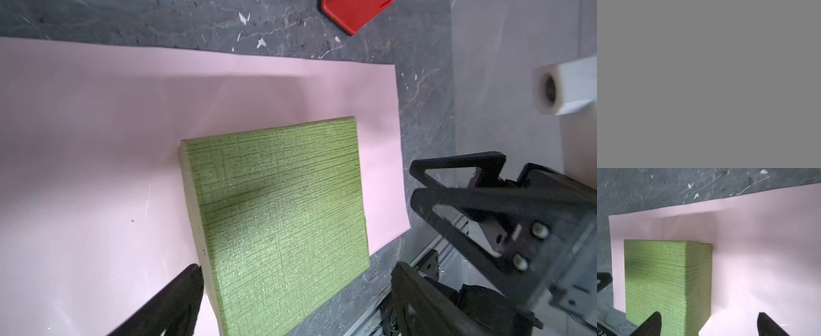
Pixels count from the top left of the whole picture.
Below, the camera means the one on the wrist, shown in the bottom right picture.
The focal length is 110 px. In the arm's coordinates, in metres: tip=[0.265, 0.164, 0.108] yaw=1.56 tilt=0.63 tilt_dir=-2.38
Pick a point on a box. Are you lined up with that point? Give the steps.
Box: at (660, 281)
Spot straight below the gripper: (736, 284)
Error right in the picture ≈ -0.083 m
Error up in the picture ≈ 0.014 m
Picture right, in the arm's axes = (cos(yaw), sin(yaw)) = (cos(1.56), sin(1.56)) = (0.011, 1.000)
Picture up, in the arm's axes = (-sin(yaw), cos(yaw)) = (-1.000, 0.011)
Move = error right × picture right + error up × picture up = -0.083 × (0.011, 1.000) + 0.014 × (-1.000, 0.011) = (-0.015, -0.083) m
Goal = tip + move = (0.265, 0.164) + (-0.015, -0.083) = (0.250, 0.081) m
Length of the move = √((-0.015)² + (-0.083)²) = 0.084 m
Lined up (within 0.02 m)? 0.084 ≥ 0.02, so no
